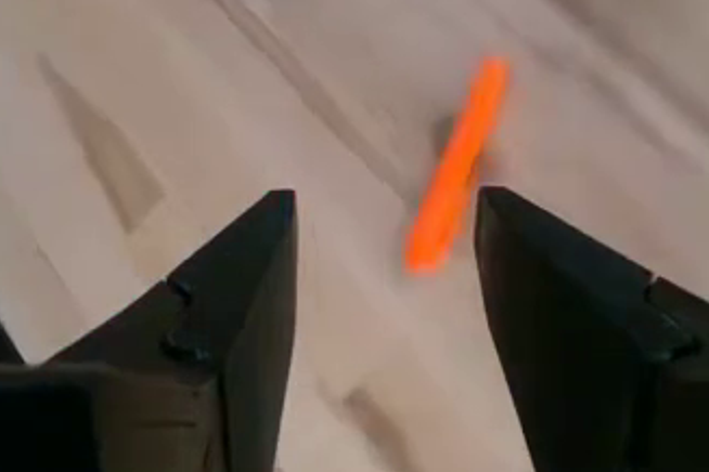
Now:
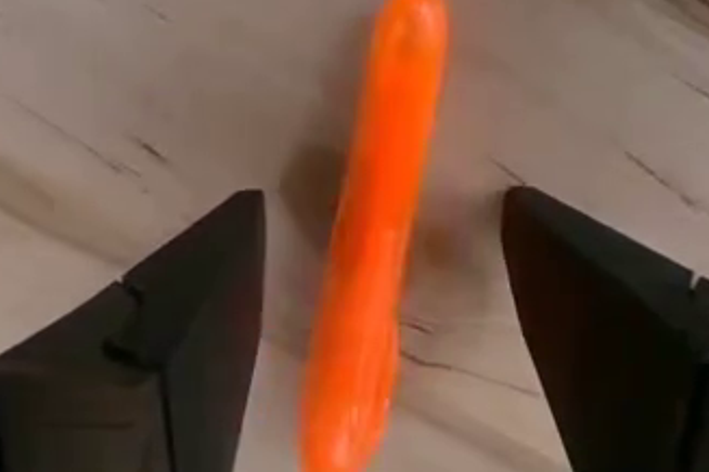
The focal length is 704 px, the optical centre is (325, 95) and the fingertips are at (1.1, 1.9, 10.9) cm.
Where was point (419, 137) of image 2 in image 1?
[488, 115]
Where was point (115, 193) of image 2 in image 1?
[371, 127]
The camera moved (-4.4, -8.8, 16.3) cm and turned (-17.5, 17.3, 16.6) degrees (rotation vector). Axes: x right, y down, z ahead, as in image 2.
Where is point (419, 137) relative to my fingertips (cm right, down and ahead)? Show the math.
Match in image 1: (488, 115)
Lens distortion: small
With the camera's turn undone = (488, 115) rotated by (17.5, -17.3, -16.6) degrees = (243, -120)
Disparity in y = -120 - 137 = -257 px
Pixels from centre = -120 - 95 = -215 px
Depth = (focal length × move down - pixels from centre × move ahead) / disparity = (704 × (-8.8) - (-215) × 16.3) / (-257) = (-6195.2 - (-3504.5)) / (-257) = -2690.7 / (-257) = 10.5 cm
Right of the camera = (x - centre x) × depth / focal length = (419 - 325) × 10.5 / 704 = 1.4 cm
Down from the camera = (y - centre y) × depth / focal length = (137 - 95) × 10.5 / 704 = 0.6 cm
From the fingertips = (right, down, depth) - fingertips = (1.4, 0.6, 10.5) - (1.1, 1.9, 10.9) = (0.3, -1.3, -0.4) cm
Between the fingers? maybe
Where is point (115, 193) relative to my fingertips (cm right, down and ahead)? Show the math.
Match in image 1: (371, 127)
Lens distortion: small
With the camera's turn undone = (371, 127) rotated by (17.5, -17.3, -16.6) degrees = (129, -76)
Disparity in y = -76 - 193 = -269 px
Pixels from centre = -76 - 95 = -171 px
Depth = (focal length × move down - pixels from centre × move ahead) / disparity = (704 × (-8.8) - (-171) × 16.3) / (-269) = (-6195.2 - (-2787.3)) / (-269) = -3407.9 / (-269) = 12.7 cm
Right of the camera = (x - centre x) × depth / focal length = (115 - 325) × 12.7 / 704 = -3.8 cm
Down from the camera = (y - centre y) × depth / focal length = (193 - 95) × 12.7 / 704 = 1.8 cm
From the fingertips = (right, down, depth) - fingertips = (-3.8, 1.8, 12.7) - (1.1, 1.9, 10.9) = (-4.9, -0.1, 1.8) cm
Between the fingers? no
